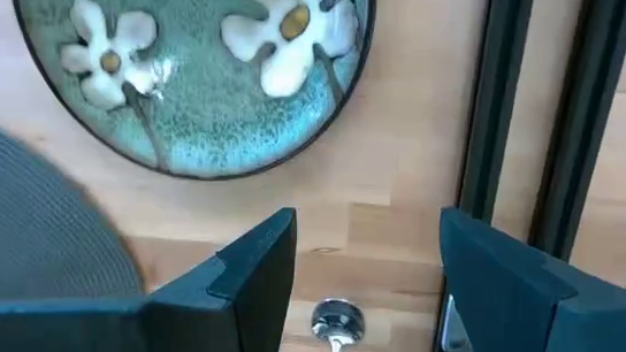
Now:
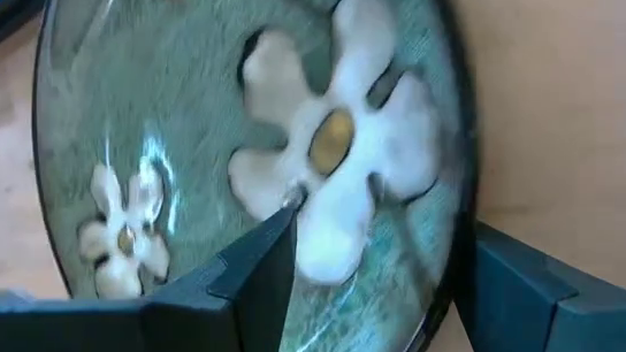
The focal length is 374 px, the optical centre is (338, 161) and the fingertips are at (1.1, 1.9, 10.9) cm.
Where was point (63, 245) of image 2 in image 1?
[45, 56]
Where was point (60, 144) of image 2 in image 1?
out of view
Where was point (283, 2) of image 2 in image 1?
out of view
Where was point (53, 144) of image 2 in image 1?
out of view
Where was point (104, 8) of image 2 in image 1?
out of view
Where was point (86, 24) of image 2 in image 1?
out of view
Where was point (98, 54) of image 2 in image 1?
out of view
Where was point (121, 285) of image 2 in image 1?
[107, 95]
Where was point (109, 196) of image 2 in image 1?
[92, 25]
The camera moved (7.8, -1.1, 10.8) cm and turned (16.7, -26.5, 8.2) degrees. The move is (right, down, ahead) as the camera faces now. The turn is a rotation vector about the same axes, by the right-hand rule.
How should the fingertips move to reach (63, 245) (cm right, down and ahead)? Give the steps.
In image 1: (45, 56)
Lens distortion: small
Without the rotation = (45, 56) rotated by (-16.7, 26.5, -8.2) degrees = (263, 201)
Shift in x = 263 - 63 = 200 px
Pixels from centre = 263 - 338 = -75 px
Depth = (focal length * move right - pixels from centre * move ahead) / shift = (374 * 7.8 - (-75) * 10.8) / 200 = (2917.2 - (-810)) / 200 = 3727.2 / 200 = 18.6 cm
Right of the camera: about -13.8 cm
Down from the camera: about 4.3 cm
From the fingertips = (right, down, depth) - fingertips = (-13.8, 4.3, 18.6) - (1.1, 1.9, 10.9) = (-14.9, 2.4, 7.7) cm
Would the fingertips close on that exact spot? no
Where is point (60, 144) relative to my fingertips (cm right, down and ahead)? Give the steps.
In image 1: out of view, so can't triangulate
Depth: about 18.0 cm
Right of the camera = (x - centre x) * depth / focal length = (60 - 338) * 18.0 / 374 = -13.4 cm
Down from the camera = (y - centre y) * depth / focal length = (144 - 161) * 18.0 / 374 = -0.8 cm
From the fingertips = (right, down, depth) - fingertips = (-13.4, -0.8, 18.0) - (1.1, 1.9, 10.9) = (-14.5, -2.7, 7.1) cm
Would the fingertips close on that exact spot? no
